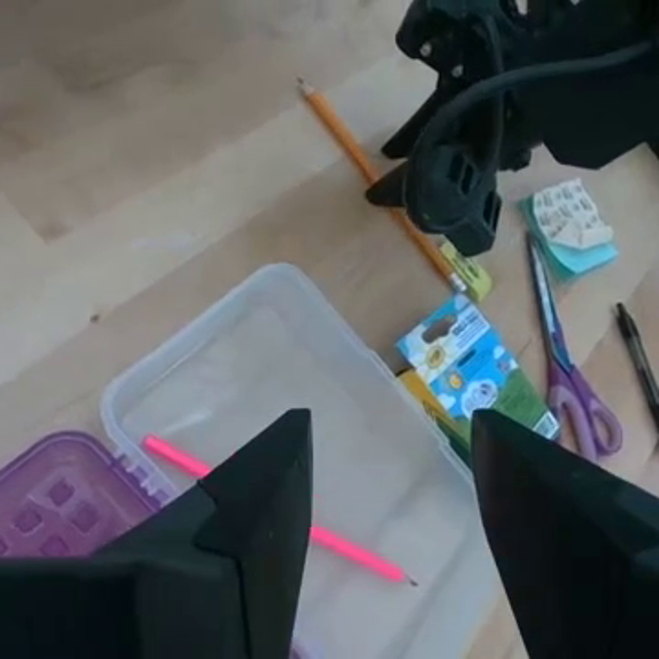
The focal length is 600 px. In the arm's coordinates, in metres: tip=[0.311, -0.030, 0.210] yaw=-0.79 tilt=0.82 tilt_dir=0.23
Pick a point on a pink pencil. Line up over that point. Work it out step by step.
Pink pencil: at (176, 456)
Going straight down, the gripper lands at: (146, 498)
Gap right in the image: about 0.011 m
Gap up in the image: about 0.020 m
Image right, in the arm's axes = (cos(yaw), sin(yaw)) = (cos(-0.79), sin(-0.79)) = (0.704, -0.710)
Image up, in the arm's axes = (-sin(yaw), cos(yaw)) = (0.710, 0.704)
Move = gap right * image right + gap up * image up = 0.011 * (0.704, -0.710) + 0.020 * (0.710, 0.704) = (0.022, 0.006) m
New position = tip + move = (0.311, -0.030) + (0.022, 0.006) = (0.333, -0.024) m
Distance to move = sqrt(0.022^2 + 0.006^2) = 0.023 m
Already lined up (within 0.02 m)? 0.023 >= 0.02, so no
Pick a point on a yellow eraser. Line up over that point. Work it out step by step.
Yellow eraser: at (476, 280)
Going straight down, the gripper lands at: (146, 498)
Gap right in the image: about 0.214 m
Gap up in the image: about 0.156 m
Image right, in the arm's axes = (cos(yaw), sin(yaw)) = (cos(-0.79), sin(-0.79)) = (0.704, -0.710)
Image up, in the arm's axes = (-sin(yaw), cos(yaw)) = (0.710, 0.704)
Move = gap right * image right + gap up * image up = 0.214 * (0.704, -0.710) + 0.156 * (0.710, 0.704) = (0.261, -0.042) m
New position = tip + move = (0.311, -0.030) + (0.261, -0.042) = (0.572, -0.072) m
Distance to move = sqrt(0.261^2 + (-0.042)^2) = 0.264 m
Already lined up (within 0.02 m)? 0.264 >= 0.02, so no
